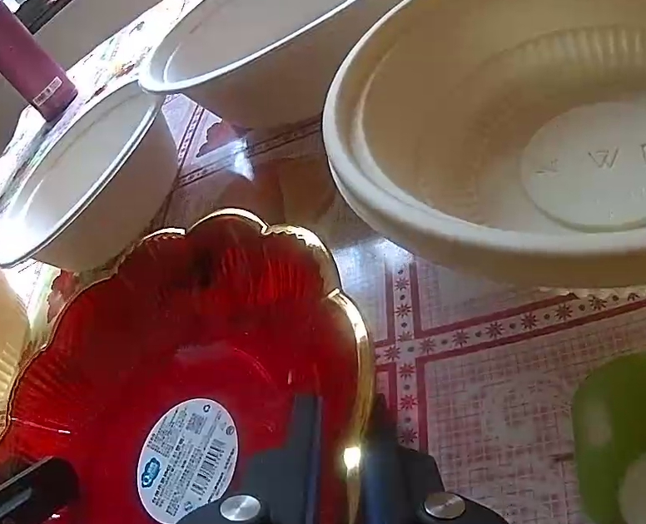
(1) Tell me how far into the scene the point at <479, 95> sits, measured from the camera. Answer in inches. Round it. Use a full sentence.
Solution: The estimated depth of the point at <479, 95> from the camera is 7 inches.
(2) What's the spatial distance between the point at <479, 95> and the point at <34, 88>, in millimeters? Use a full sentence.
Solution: The point at <34, 88> lies at a distance from the point at <479, 95> of about 597 millimeters.
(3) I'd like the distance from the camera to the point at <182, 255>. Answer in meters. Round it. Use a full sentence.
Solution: The point at <182, 255> has a depth from the camera of 0.18 meters.
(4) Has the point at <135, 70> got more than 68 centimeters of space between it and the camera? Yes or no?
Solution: No.
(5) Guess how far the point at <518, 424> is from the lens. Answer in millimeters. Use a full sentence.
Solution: The camera is separated from the point at <518, 424> by 109 millimeters.
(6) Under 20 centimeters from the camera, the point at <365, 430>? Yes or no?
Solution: Yes.
